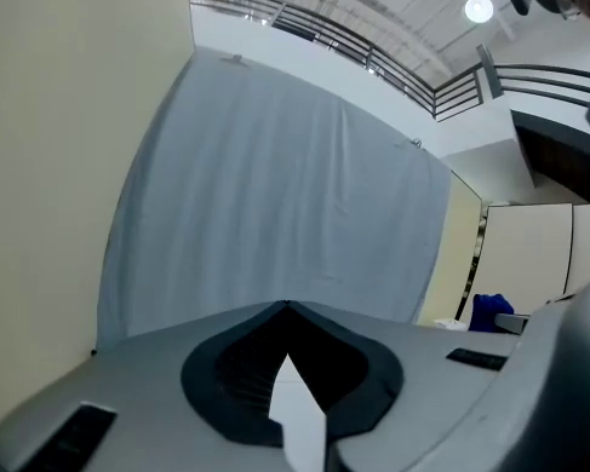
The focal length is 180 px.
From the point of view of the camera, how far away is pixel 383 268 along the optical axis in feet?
3.353

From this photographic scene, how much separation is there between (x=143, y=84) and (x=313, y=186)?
35.90 inches

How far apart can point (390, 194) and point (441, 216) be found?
557 mm

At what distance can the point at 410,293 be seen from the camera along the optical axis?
43.45 inches

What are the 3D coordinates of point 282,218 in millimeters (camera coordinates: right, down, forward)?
(-57, -82, 852)

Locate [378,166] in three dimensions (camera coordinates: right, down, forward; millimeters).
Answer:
(494, -395, 961)

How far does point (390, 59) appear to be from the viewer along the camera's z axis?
1846 mm

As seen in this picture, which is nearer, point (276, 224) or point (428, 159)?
point (276, 224)

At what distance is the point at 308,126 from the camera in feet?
2.743

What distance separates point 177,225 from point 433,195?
159.4cm

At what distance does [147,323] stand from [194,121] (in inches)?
40.68

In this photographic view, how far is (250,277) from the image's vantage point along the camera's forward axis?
845 millimetres

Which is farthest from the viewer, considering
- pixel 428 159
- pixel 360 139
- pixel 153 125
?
pixel 428 159

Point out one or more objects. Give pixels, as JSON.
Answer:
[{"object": "blue cloth", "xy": [492, 310]}]

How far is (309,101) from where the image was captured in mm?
825

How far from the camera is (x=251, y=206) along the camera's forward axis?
2.665 ft

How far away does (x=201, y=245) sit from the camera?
78.1cm

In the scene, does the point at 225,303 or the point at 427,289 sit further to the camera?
the point at 427,289
